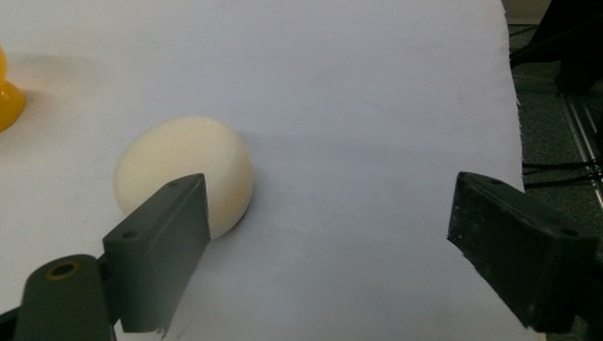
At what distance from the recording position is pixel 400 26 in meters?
0.267

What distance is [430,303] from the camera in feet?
0.455

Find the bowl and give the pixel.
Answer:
[10, 93]

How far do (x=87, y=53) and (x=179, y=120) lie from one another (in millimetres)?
189

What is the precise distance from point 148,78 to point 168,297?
227 millimetres

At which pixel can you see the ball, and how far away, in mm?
(185, 166), 148 mm

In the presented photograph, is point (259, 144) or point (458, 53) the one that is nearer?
point (259, 144)

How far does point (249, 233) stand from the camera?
0.165 meters

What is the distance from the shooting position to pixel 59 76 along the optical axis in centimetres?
26.2

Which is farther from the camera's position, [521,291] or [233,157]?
[233,157]

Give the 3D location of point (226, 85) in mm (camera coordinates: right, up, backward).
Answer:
(-57, 65, -238)

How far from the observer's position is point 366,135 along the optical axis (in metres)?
0.198

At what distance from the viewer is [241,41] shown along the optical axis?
272 mm

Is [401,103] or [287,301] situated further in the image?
[401,103]

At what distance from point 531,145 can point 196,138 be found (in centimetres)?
134.4

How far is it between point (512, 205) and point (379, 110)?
0.145 metres

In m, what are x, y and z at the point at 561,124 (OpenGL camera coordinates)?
(1.005, 0.177, -1.185)

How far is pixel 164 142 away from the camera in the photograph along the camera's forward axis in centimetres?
15.8

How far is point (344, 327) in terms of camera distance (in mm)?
135
